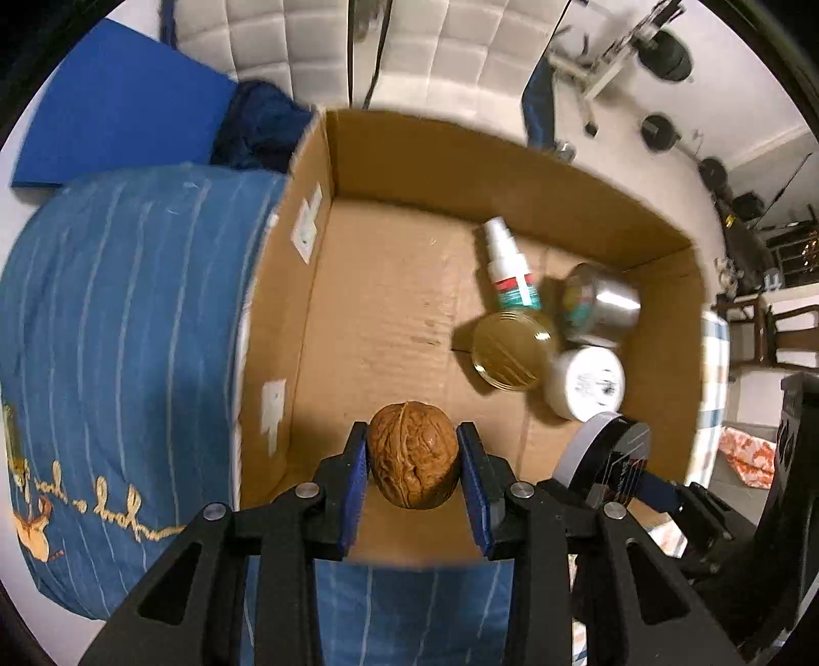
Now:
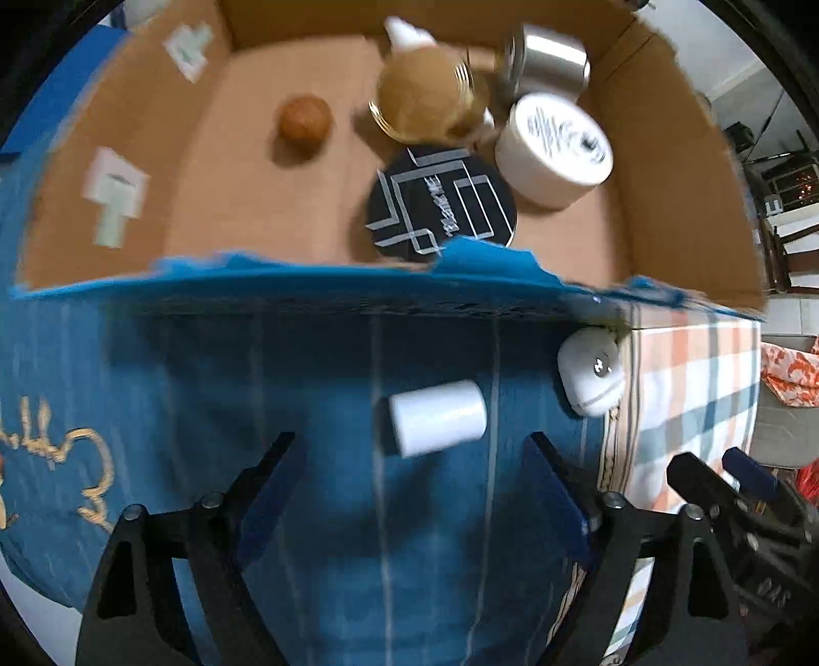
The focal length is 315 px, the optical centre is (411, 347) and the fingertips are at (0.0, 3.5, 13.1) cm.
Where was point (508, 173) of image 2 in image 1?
[550, 400]
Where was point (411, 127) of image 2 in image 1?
[500, 379]
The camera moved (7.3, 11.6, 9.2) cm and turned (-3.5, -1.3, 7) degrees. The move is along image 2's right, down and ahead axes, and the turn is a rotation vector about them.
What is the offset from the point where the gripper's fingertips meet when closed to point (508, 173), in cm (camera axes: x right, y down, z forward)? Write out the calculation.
Match in image 1: (550, 400)
Lens distortion: too large to triangulate
Depth by eye ~ 15.7 cm
Right of the camera ~ 5.7 cm
Down from the camera ~ -10.1 cm
From the fingertips = (right, down, depth) - fingertips = (5.7, -10.1, 15.7) - (0.0, 3.5, 13.1) = (5.7, -13.6, 2.6) cm
Between the fingers? no
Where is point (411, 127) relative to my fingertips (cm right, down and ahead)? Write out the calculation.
Match in image 1: (500, 379)
Lens distortion: too large to triangulate
Depth by eye ~ 13.5 cm
Right of the camera ~ 0.0 cm
Down from the camera ~ -11.5 cm
From the fingertips = (right, down, depth) - fingertips = (0.0, -11.5, 13.5) - (0.0, 3.5, 13.1) = (0.0, -15.0, 0.4) cm
Between the fingers? no
